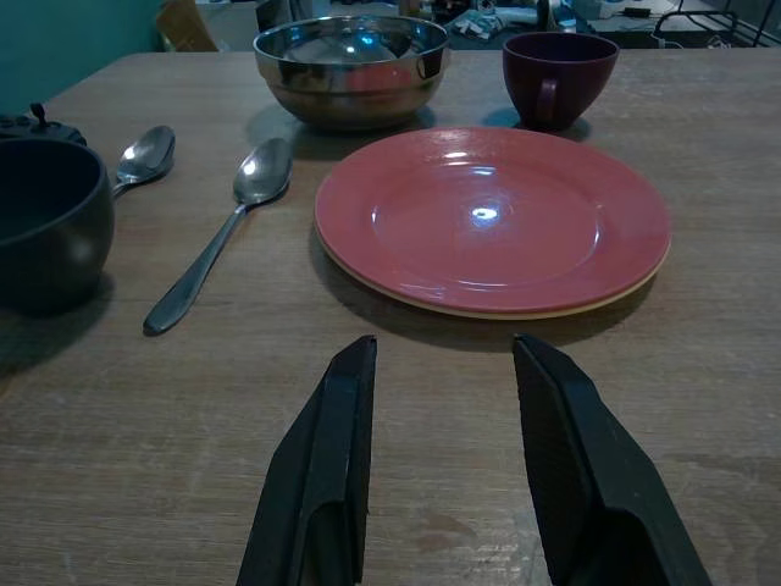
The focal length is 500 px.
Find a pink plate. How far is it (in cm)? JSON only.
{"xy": [483, 222], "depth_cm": 30.3}
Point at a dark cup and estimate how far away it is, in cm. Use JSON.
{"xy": [557, 72], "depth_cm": 37.7}
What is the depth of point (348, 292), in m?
0.273
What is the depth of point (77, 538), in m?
0.171
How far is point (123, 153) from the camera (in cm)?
39.4
